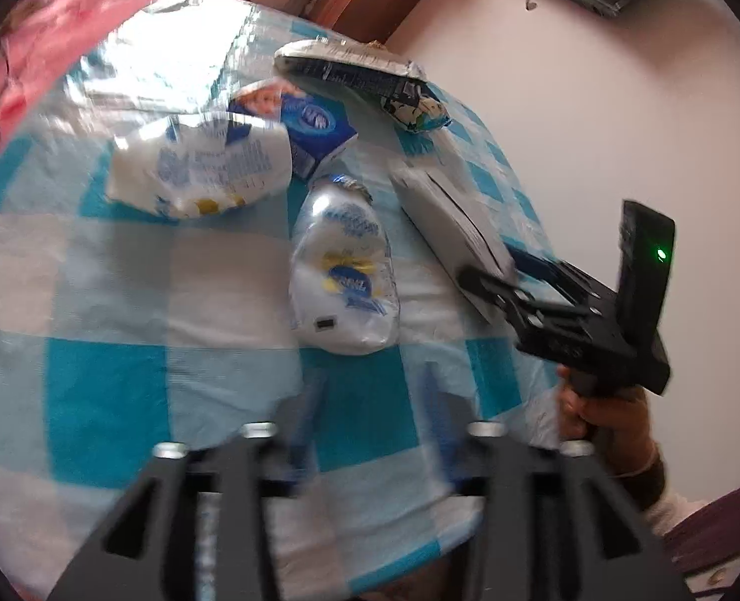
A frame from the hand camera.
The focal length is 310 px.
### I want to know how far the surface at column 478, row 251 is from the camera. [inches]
It's 7.5 inches away.

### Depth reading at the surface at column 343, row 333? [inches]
It's about 4.8 inches away.

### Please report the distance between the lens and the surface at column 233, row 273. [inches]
It's 4.8 inches away.

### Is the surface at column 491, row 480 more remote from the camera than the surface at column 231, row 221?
no

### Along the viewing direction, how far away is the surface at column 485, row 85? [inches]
Looks like 29.3 inches.

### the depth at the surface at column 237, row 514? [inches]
That's 1.9 inches.

